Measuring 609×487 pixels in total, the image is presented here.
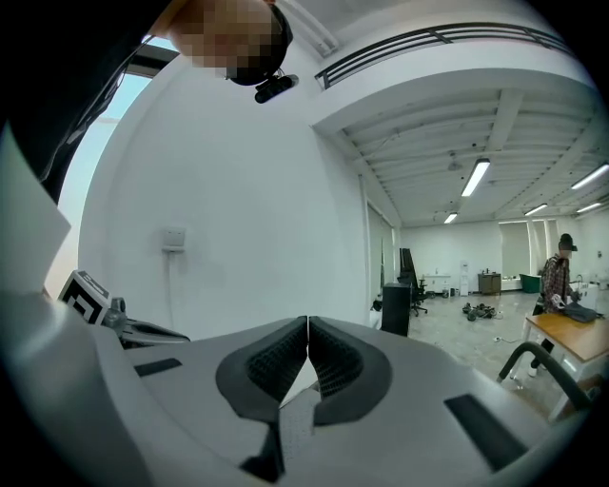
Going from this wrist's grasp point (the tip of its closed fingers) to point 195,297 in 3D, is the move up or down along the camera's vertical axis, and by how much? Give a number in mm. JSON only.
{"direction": "down", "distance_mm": 143}

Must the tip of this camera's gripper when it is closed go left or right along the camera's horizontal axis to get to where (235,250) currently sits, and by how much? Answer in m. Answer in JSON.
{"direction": "left", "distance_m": 0.319}

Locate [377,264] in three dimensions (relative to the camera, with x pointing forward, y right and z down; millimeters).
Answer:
(3097, 1572, 421)

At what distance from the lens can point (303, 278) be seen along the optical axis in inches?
35.88

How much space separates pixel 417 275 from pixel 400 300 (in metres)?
3.67

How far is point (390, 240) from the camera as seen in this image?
4.28 metres

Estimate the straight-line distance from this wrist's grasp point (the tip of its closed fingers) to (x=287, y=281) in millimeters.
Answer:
734

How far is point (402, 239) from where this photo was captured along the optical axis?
15.706 feet

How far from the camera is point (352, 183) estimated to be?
1.70 m

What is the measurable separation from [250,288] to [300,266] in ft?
1.14

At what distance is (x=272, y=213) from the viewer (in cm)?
76.5

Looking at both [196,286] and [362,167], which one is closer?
[196,286]

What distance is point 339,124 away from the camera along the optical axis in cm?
105.1

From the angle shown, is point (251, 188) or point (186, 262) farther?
point (251, 188)

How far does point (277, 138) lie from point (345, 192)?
0.95 meters

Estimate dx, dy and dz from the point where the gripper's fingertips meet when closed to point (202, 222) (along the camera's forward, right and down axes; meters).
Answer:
(0.389, -0.421, -0.152)

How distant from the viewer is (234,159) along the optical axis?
1.961 ft

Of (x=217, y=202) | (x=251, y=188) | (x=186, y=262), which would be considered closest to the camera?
(x=186, y=262)

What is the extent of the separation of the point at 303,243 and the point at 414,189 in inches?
118.99

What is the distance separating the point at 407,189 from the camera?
2.57 m

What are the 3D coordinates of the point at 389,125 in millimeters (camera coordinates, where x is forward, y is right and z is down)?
(1187, 902, -1357)

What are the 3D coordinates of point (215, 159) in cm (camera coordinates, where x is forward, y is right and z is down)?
(52.7, -42.4, -39.8)

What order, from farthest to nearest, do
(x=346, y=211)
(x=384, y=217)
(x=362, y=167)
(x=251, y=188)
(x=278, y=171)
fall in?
(x=384, y=217) > (x=362, y=167) > (x=346, y=211) > (x=278, y=171) > (x=251, y=188)

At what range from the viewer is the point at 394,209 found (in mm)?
3747

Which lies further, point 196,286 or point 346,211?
point 346,211

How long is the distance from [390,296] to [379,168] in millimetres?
2002

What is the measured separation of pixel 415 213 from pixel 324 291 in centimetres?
455.7
